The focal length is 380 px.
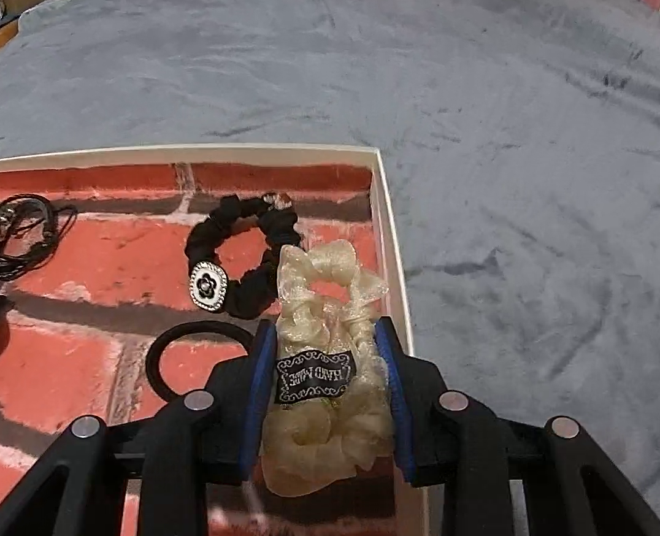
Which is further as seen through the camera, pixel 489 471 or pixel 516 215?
pixel 516 215

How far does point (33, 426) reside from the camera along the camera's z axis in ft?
0.421

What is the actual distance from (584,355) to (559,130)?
0.252 m

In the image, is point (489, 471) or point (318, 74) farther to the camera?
point (318, 74)

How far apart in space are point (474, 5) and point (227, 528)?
36.33 inches

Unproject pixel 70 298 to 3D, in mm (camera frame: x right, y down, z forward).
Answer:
(-143, 20, 174)

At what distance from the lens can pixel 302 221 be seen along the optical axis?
0.217m

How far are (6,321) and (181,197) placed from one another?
0.139 m

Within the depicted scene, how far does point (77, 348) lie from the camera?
0.517 feet

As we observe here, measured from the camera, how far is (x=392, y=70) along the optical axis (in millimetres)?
364

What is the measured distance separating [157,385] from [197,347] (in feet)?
0.087

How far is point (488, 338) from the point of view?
0.178 m

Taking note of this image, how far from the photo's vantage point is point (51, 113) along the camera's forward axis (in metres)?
0.300

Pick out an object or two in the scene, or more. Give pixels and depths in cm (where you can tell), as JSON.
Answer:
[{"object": "grey plush blanket", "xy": [597, 215], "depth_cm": 23.8}, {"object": "thin black hair tie", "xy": [186, 356]}, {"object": "flower charm", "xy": [208, 286], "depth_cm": 17.4}, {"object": "cream organza scrunchie", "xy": [327, 313], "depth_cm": 11.7}, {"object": "shallow white box", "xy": [392, 240], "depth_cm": 17.2}]

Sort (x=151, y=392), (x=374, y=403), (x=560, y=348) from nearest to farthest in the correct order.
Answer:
(x=374, y=403), (x=151, y=392), (x=560, y=348)

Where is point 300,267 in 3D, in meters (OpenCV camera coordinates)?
(-0.010, 0.000, 0.127)

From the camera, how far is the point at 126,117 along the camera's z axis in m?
0.287

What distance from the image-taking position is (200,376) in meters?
0.157
